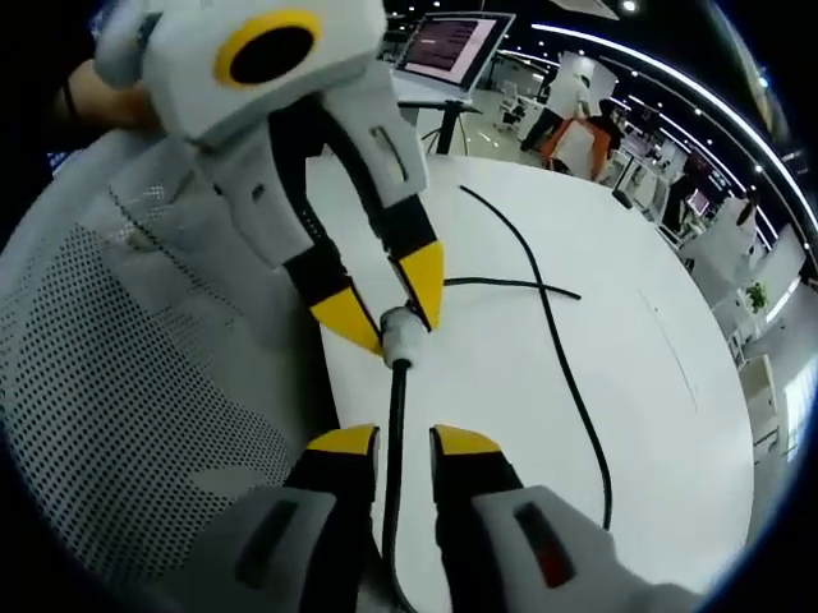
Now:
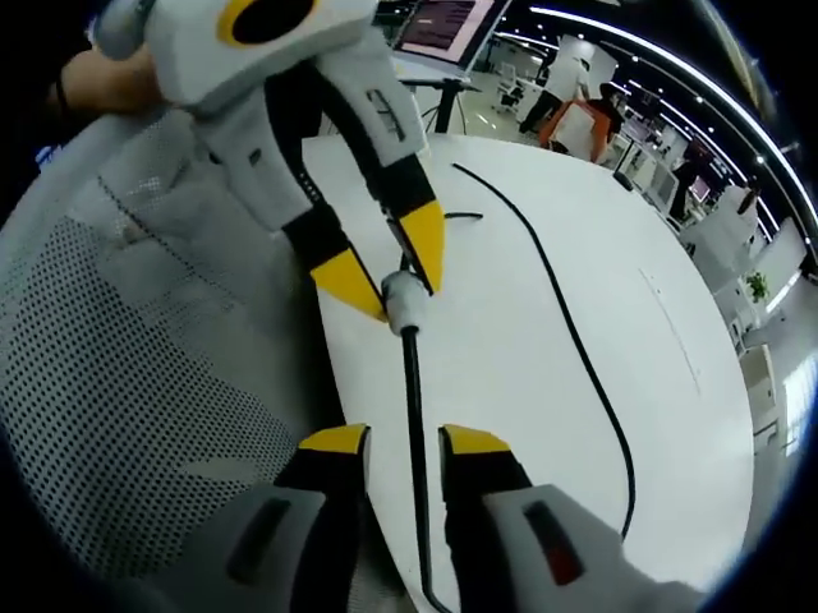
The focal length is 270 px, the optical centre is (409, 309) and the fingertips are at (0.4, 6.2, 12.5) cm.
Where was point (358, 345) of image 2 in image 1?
[356, 367]
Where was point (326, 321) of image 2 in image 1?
[325, 343]
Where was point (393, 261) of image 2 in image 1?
[392, 291]
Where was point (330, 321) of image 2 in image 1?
[329, 344]
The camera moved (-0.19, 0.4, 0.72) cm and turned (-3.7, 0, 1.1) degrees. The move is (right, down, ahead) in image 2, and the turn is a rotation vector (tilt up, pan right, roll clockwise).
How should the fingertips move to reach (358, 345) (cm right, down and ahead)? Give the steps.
Match in image 1: (356, 367)
Lens distortion: small
With the camera's turn undone = (356, 367) rotated by (3.7, 0, -1.1) degrees = (358, 350)
Shift in y = 350 - 345 = 5 px, too small to triangulate
Depth ≈ 22.8 cm
Right of the camera = (x - centre x) * depth / focal length = (358 - 409) * 22.8 / 270 = -4.3 cm
Down from the camera = (y - centre y) * depth / focal length = (345 - 309) * 22.8 / 270 = 3.0 cm
Offset = (right, down, depth) - fingertips = (-4.3, 3.0, 22.8) - (0.4, 6.2, 12.5) = (-4.7, -3.2, 10.3) cm
Between the fingers? no
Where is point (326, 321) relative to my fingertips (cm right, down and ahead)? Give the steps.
Match in image 1: (325, 343)
Lens distortion: small
With the camera's turn undone = (325, 343) rotated by (3.7, 0, -1.1) degrees = (326, 327)
Shift in y = 327 - 321 = 6 px, too small to triangulate
Depth ≈ 23.5 cm
Right of the camera ≈ -7.4 cm
Down from the camera ≈ 1.1 cm
Offset = (right, down, depth) - fingertips = (-7.4, 1.1, 23.5) - (0.4, 6.2, 12.5) = (-7.8, -5.1, 11.0) cm
Between the fingers? no
